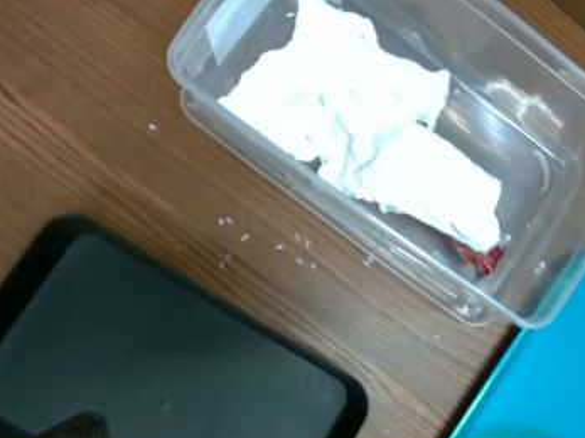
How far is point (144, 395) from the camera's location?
434 mm

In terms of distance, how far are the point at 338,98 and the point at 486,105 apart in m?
0.137

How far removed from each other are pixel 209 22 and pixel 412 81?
17.4 cm

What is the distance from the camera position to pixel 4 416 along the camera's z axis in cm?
42.6

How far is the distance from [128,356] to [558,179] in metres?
0.393

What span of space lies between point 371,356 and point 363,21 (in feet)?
0.931

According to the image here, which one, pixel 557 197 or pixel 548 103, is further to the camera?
pixel 557 197

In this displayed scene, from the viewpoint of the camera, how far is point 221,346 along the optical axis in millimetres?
442

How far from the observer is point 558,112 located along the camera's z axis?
1.406 feet

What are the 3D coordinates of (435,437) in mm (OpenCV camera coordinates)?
(121, 185, 441)

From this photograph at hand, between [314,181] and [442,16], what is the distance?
0.602 ft

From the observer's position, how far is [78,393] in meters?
0.431

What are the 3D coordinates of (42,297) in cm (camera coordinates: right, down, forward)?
(-18.5, 6.0, 44.1)

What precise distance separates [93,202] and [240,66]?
157mm

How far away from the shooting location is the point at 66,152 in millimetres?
460

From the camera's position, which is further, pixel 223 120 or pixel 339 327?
pixel 339 327

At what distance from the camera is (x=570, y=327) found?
458mm

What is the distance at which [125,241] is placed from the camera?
17.76 inches

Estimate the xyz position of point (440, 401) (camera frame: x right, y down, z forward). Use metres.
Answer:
(0.126, 0.156, 0.446)

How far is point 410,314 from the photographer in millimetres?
455

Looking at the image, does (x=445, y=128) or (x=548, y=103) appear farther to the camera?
(x=445, y=128)
